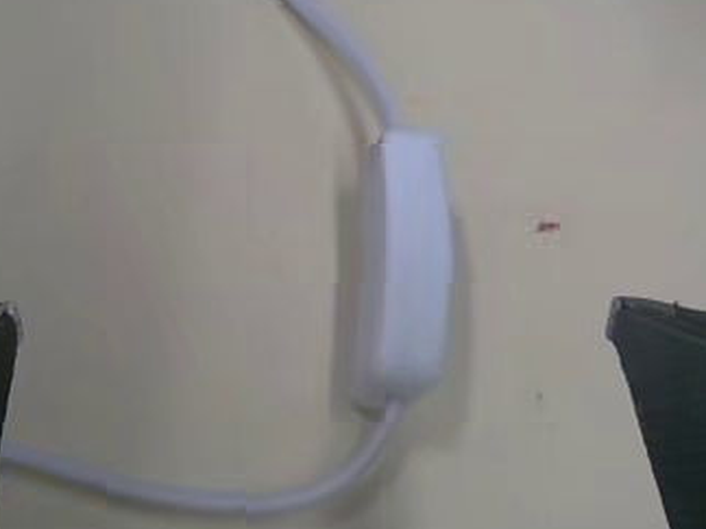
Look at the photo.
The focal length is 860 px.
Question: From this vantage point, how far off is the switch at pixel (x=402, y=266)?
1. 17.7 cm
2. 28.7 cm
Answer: 1

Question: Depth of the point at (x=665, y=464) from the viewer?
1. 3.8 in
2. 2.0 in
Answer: 1

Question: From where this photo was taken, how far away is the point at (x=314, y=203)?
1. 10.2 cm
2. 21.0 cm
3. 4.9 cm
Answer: 2

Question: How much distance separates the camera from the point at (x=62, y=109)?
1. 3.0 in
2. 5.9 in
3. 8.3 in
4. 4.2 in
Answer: 3

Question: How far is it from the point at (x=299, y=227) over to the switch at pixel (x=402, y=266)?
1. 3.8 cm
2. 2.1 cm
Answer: 1

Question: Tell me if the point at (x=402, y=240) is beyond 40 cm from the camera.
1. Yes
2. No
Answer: 2

